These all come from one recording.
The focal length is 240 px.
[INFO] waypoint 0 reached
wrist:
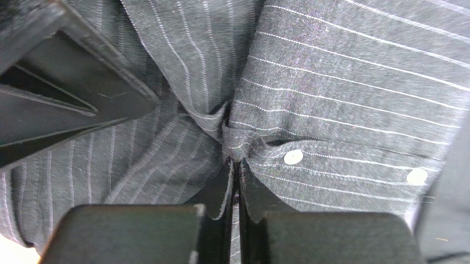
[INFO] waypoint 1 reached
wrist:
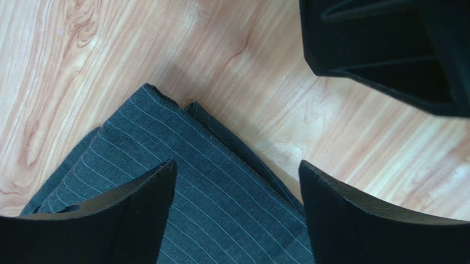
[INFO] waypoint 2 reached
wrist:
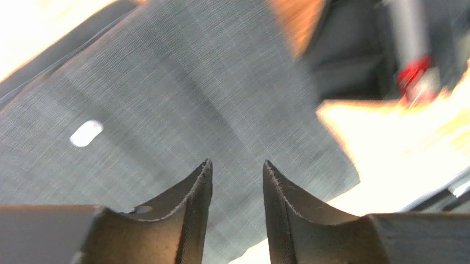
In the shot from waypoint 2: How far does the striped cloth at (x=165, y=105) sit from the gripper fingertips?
The gap is 9.1 cm.

